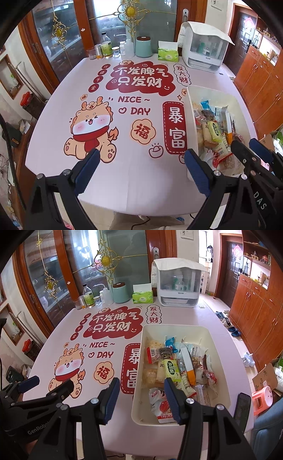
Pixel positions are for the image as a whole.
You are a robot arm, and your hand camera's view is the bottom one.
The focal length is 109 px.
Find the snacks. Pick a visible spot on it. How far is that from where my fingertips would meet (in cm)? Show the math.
Where the fingertips would meet: pixel (142, 381), depth ~ 12.9 cm
Snacks: pixel (176, 371), depth ~ 28.1 cm
Forward = object depth - fingertip depth = 28.1 - 12.9 = 15.2 cm
Right of the fingertips ~ 9.5 cm
Down from the fingertips ~ 1.8 cm
Straight-line distance = sqrt(forward**2 + right**2 + down**2) = sqrt(15.2**2 + 9.5**2 + 1.8**2) = 18.0 cm
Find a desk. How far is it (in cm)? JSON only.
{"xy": [124, 424], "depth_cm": 25.5}
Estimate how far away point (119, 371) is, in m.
0.366
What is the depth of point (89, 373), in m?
0.368
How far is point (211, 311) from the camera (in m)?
0.564
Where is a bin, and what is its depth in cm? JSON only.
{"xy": [203, 340], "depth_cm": 36.1}
